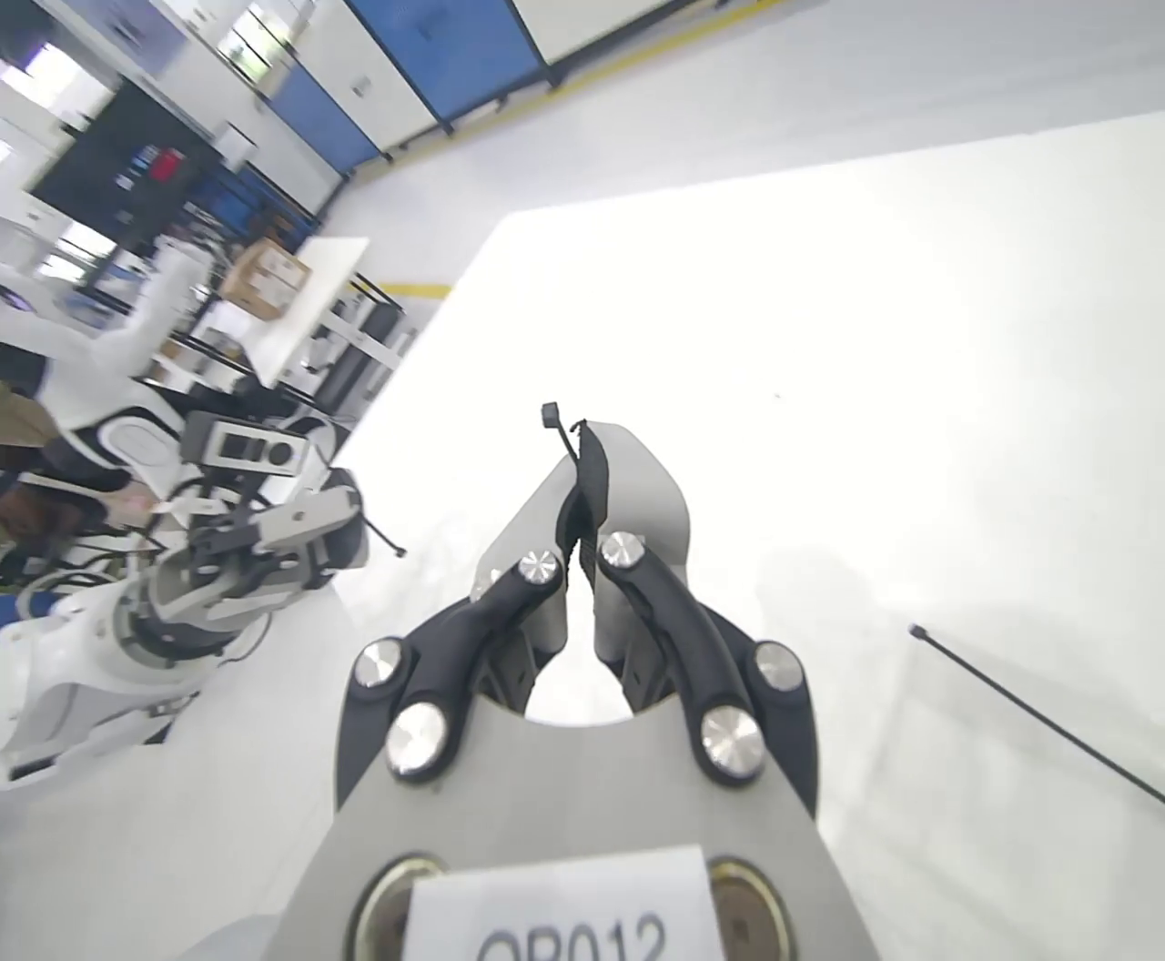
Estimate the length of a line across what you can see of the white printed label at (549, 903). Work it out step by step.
True size: about 3.3 cm
Edge pixels: (410, 903), (712, 903)
Size in pixels = 712 - 410 = 302 px
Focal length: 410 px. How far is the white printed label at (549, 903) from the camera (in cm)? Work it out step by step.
Distance = focal length * true size / size in pixels = 410 * 3.3 / 302 = 4.5 cm
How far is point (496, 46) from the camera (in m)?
2.44
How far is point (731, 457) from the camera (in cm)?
28.8
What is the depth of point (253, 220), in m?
3.61
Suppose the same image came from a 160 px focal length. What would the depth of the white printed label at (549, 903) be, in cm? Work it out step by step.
Distance = focal length * true size / size in pixels = 160 * 3.3 / 302 = 1.7 cm
